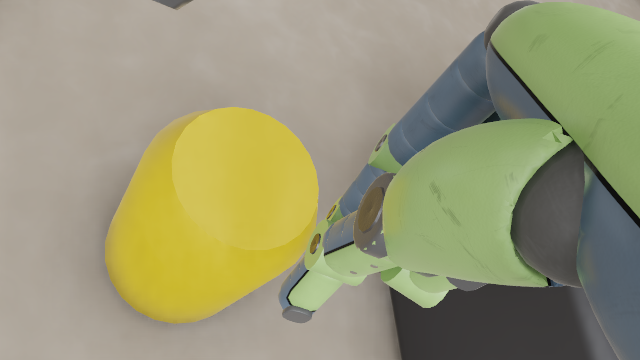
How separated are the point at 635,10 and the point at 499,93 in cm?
87.7

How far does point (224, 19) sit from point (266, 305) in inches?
8.97

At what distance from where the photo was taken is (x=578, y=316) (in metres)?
0.26

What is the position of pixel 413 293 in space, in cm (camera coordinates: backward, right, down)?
(-14.5, 2.5, 3.1)

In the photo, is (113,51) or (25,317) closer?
(25,317)

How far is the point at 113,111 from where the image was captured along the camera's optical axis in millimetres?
351

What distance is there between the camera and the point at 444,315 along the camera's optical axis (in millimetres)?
338

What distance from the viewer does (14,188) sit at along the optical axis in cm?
30.4

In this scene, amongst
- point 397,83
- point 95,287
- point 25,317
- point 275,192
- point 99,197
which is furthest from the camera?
point 397,83

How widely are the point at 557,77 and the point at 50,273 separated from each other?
0.29m

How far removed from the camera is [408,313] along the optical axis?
369 millimetres

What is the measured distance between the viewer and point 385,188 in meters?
0.13

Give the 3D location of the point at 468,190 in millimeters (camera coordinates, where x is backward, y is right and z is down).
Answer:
(-86, 24, 2)

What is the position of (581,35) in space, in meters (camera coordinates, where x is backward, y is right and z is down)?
(-0.091, 0.044, -0.025)

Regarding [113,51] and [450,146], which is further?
[113,51]

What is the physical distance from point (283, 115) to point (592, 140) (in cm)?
35.2

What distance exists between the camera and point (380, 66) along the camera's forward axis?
1.614 feet

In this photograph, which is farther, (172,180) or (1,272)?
(1,272)

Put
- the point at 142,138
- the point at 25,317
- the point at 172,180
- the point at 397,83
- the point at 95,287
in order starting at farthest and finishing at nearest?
the point at 397,83
the point at 142,138
the point at 95,287
the point at 25,317
the point at 172,180

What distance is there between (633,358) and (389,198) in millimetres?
59

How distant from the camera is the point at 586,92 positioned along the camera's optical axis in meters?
0.08

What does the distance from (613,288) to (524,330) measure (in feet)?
0.79

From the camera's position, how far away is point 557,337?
0.27 meters
